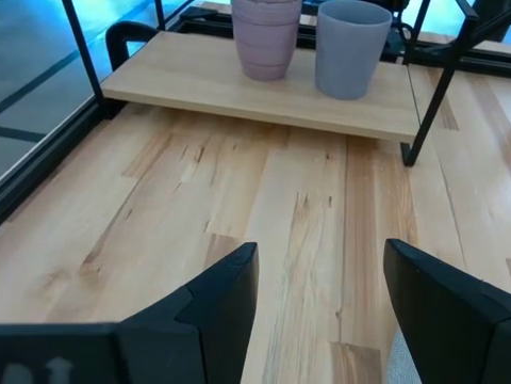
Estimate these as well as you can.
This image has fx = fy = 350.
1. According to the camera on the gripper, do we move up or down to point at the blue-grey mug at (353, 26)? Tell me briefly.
Shift up.
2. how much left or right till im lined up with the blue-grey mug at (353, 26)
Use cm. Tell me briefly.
Around 6.1 centimetres right.
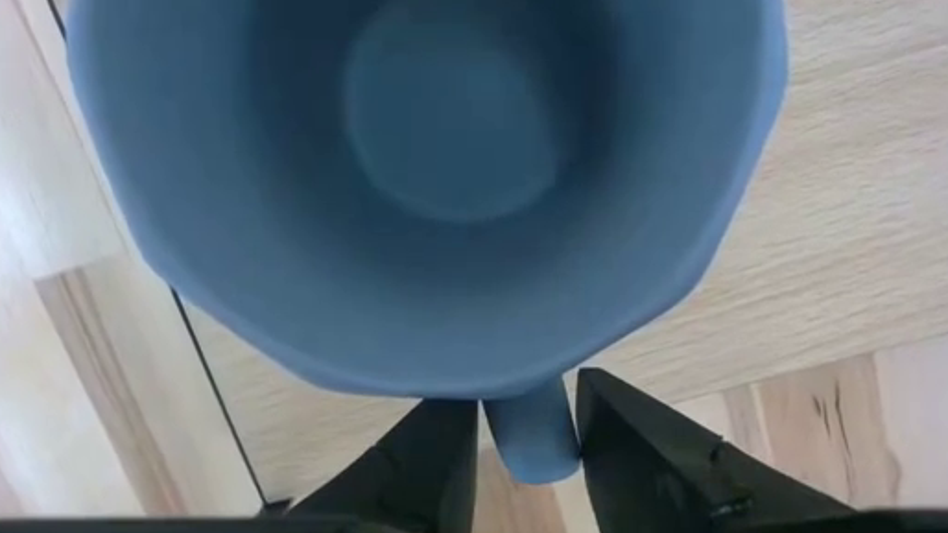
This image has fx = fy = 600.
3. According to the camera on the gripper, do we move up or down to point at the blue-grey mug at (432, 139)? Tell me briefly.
Shift up.
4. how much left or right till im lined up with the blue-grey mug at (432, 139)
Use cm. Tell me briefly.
Around 2.0 centimetres left.
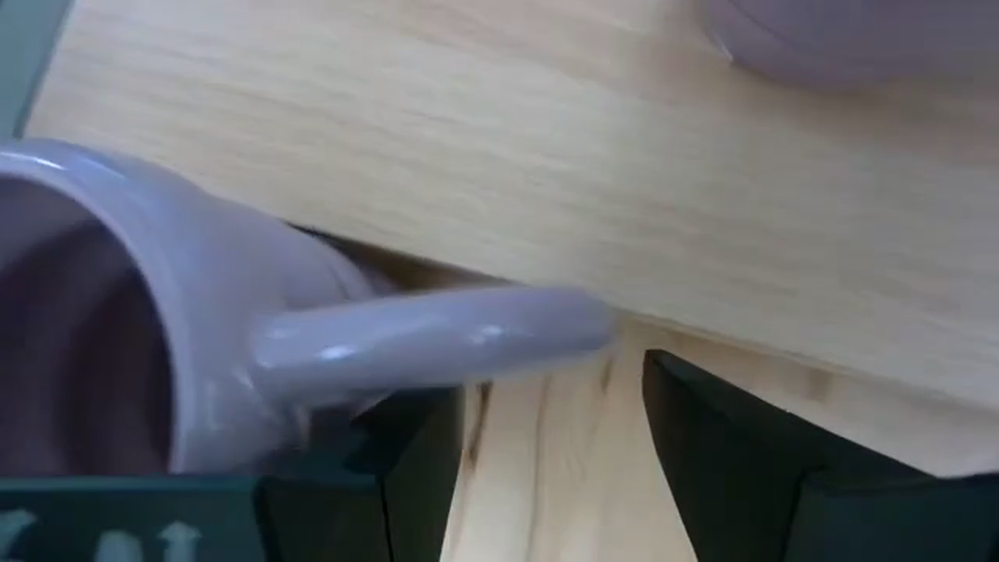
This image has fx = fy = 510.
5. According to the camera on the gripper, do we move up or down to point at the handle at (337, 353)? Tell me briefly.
Shift up.
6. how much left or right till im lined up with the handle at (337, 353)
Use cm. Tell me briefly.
Around 3.0 centimetres left.
